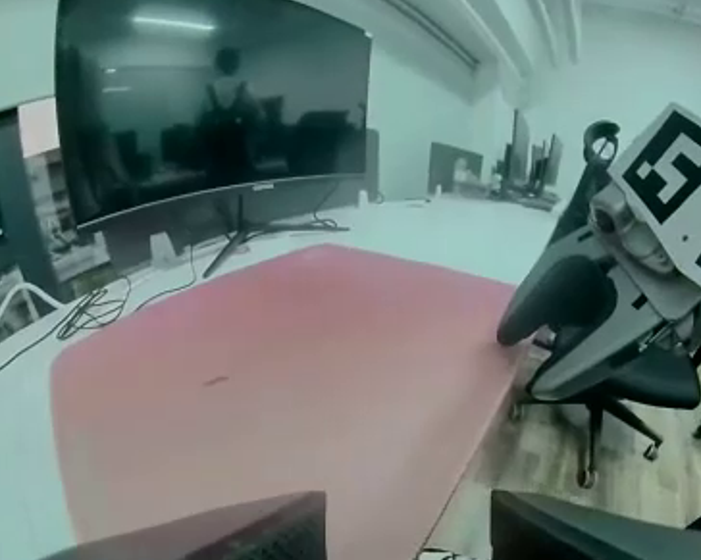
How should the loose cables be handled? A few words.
Gently, without snagging or pulling
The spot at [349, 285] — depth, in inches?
About 14.3 inches.
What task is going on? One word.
Unclear
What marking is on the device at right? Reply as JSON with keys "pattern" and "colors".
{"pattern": "square fiducial marker", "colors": ["black", "white"]}
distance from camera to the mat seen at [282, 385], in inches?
About 8.0 inches.
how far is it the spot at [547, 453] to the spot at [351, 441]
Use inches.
About 44.3 inches.
